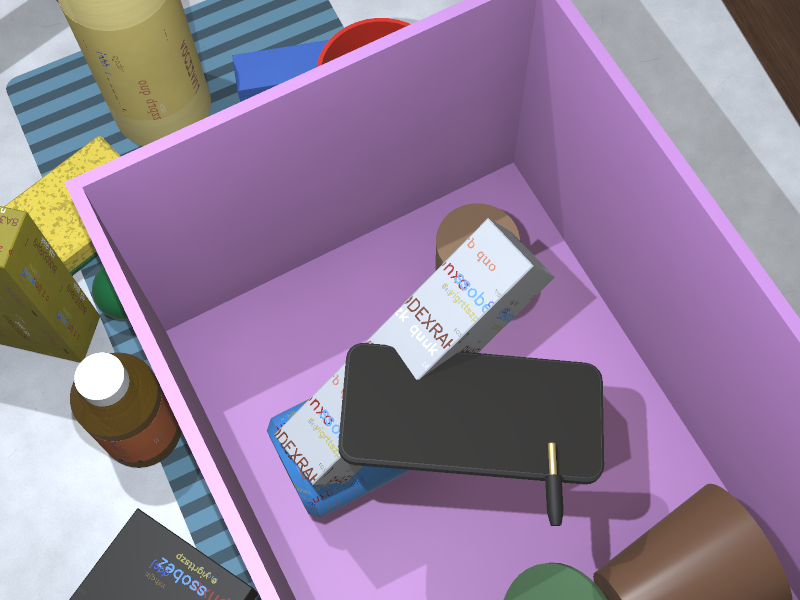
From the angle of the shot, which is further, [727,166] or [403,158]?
[727,166]

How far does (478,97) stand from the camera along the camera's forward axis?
0.755 m

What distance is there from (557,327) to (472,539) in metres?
0.162

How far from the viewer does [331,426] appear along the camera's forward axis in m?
0.661

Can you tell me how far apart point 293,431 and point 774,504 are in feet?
0.974

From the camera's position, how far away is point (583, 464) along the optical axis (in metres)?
0.631

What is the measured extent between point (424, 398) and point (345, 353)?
181 mm

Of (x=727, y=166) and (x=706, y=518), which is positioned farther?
(x=727, y=166)

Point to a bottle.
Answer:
(124, 409)

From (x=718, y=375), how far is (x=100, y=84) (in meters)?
0.468

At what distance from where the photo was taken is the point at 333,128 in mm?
698

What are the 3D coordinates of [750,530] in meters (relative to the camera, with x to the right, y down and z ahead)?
(0.204, 0.134, 0.673)

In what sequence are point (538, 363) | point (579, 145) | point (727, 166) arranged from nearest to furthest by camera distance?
point (538, 363) < point (579, 145) < point (727, 166)

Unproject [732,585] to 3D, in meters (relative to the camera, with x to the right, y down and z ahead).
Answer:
(0.192, 0.165, 0.668)

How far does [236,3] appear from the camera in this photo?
0.933 metres

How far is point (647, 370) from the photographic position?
0.804m

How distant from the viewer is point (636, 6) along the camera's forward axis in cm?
92.5

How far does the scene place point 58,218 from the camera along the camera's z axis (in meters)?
0.832

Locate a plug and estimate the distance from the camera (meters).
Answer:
(554, 490), 0.617 meters
